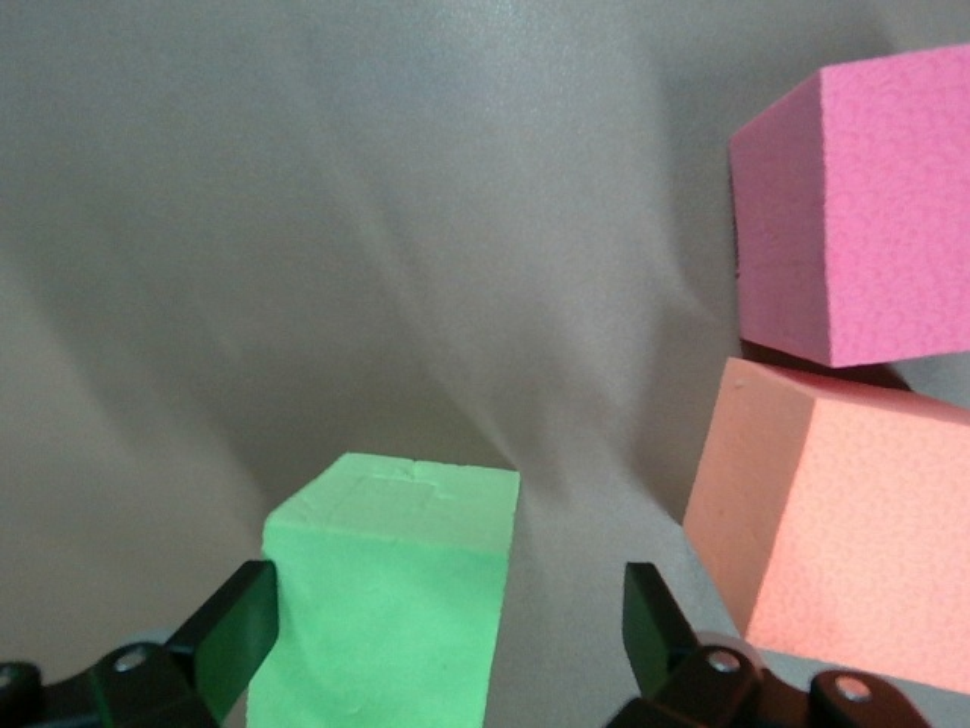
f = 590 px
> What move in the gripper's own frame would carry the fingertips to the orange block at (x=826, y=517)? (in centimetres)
Right by 8.3 centimeters, up by 3.4 centimeters, back by 3.6 centimeters.
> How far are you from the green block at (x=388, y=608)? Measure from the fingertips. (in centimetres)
3.1 centimeters.
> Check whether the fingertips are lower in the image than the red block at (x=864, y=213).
Yes.
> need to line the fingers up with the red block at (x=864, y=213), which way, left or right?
Right.
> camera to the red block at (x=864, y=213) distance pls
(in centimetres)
11.7 centimeters.
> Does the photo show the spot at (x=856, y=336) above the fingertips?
Yes.
